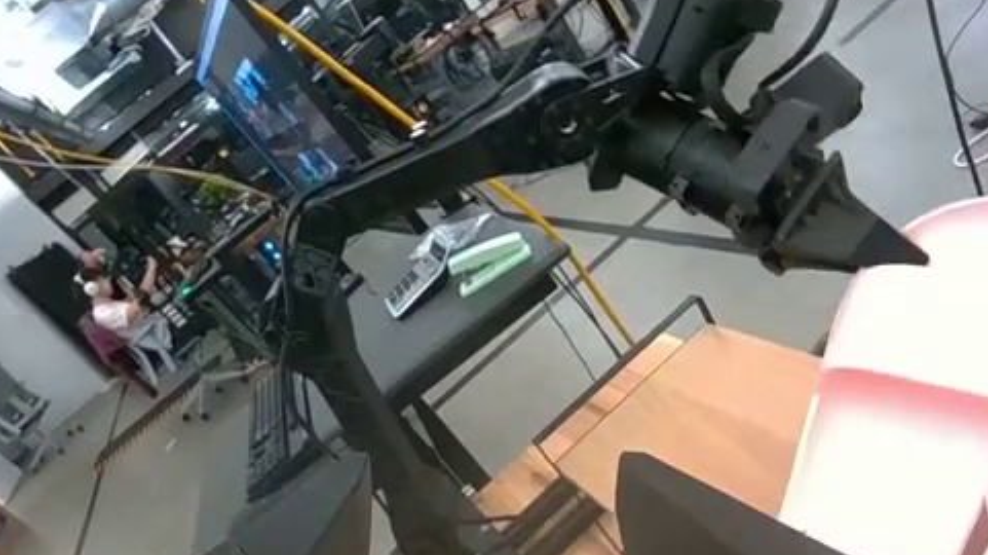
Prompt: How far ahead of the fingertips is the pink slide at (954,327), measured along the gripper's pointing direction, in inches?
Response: 9.2 inches

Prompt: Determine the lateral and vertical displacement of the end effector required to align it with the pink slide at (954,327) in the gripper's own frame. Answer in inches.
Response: 10.1 inches to the right, 2.0 inches down

